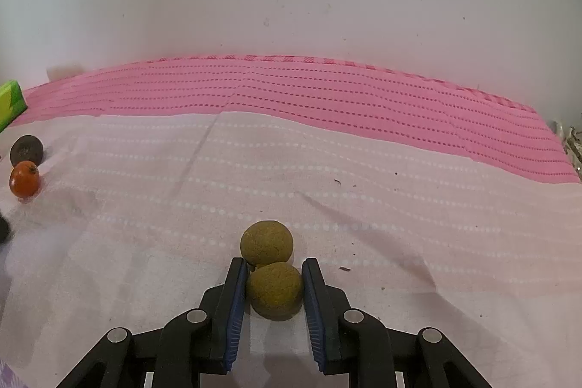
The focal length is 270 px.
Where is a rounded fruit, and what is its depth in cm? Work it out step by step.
Position in the image: (267, 241)
Edge pixels: (240, 247), (292, 238)
Size in pixels = √((292 − 240)² + (247 − 238)²) = 53 px
Actual size ≈ 2.5 cm
Depth = focal length × actual size / size in pixels = 270 × 2.5 / 53 = 12.7 cm
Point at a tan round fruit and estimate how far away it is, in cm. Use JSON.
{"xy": [274, 285], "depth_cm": 10.5}
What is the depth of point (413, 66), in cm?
28.3
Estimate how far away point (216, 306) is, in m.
0.09
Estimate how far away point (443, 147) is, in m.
0.20
